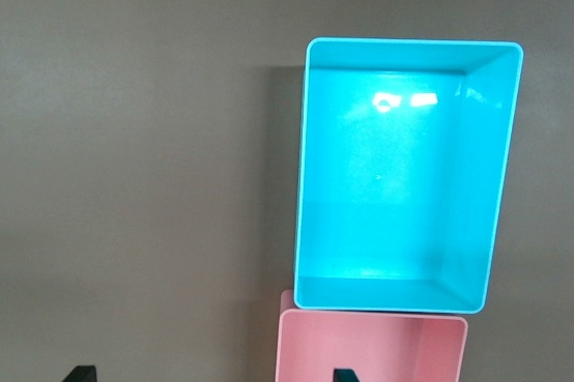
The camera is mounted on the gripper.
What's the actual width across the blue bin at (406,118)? approx. 0.245 metres
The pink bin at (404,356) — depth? approx. 0.618 metres
